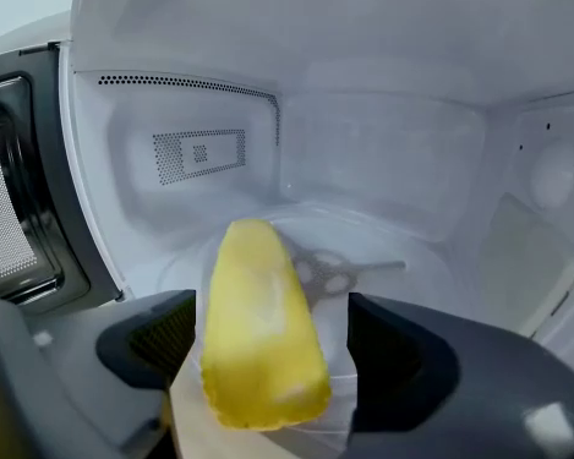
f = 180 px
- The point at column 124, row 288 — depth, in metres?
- About 0.154 metres from the camera.
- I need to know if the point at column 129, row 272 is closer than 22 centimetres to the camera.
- Yes.
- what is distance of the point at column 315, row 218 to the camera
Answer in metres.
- Somewhere near 0.265 metres.
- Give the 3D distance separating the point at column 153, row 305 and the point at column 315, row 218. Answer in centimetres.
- It comes to 22.9 centimetres.
